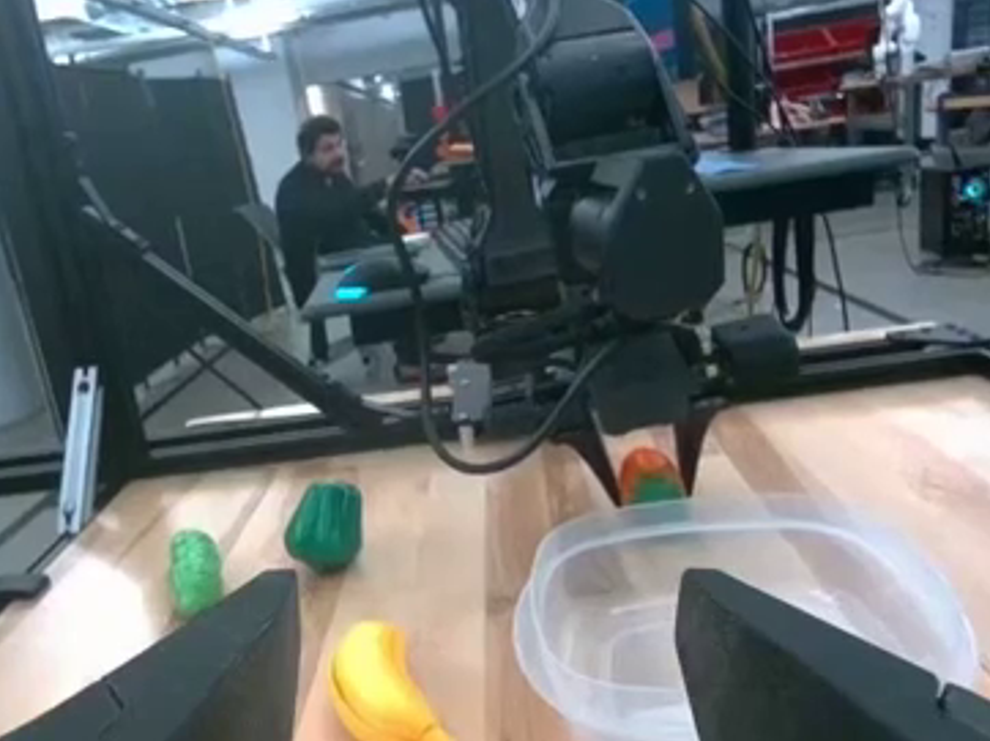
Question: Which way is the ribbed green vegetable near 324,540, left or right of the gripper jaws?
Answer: left

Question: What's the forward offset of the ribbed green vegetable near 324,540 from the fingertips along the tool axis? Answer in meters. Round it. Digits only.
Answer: 0.40

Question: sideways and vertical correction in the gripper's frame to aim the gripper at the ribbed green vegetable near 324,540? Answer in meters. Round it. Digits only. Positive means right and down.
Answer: -0.06, 0.19

